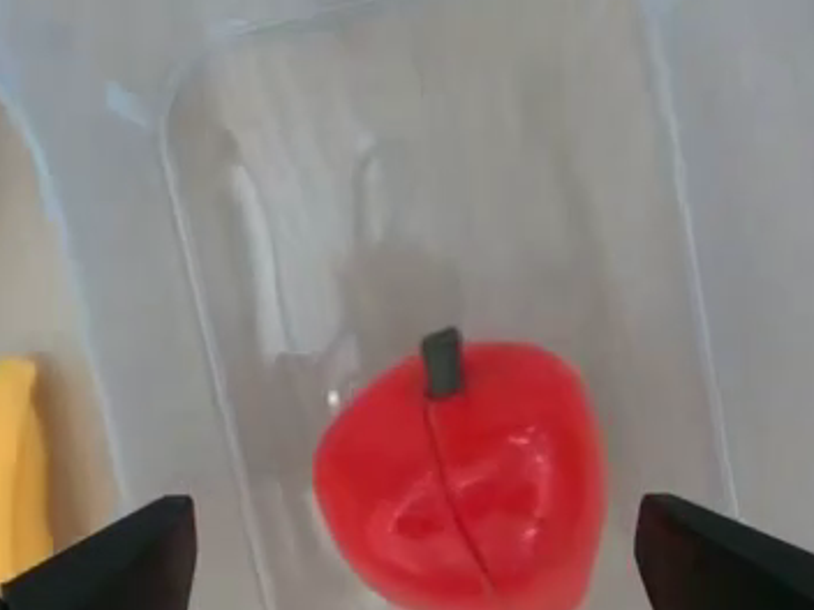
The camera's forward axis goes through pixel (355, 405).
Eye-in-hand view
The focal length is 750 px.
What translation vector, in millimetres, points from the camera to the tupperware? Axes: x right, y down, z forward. (-35, -46, 181)
